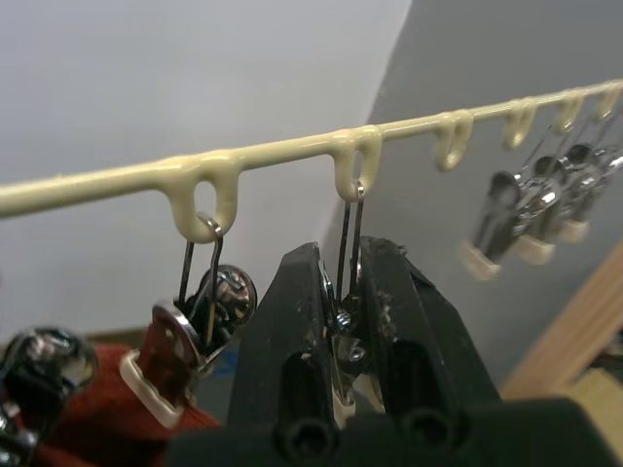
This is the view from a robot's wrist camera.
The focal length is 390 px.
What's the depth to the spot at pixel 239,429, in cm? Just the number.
5.3
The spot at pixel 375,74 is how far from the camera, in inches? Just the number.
35.4
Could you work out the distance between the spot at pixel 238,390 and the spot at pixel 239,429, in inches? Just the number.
0.4
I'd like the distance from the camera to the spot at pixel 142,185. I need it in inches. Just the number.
3.6
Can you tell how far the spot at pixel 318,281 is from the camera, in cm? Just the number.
8.6
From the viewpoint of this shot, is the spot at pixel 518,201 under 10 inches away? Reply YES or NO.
YES
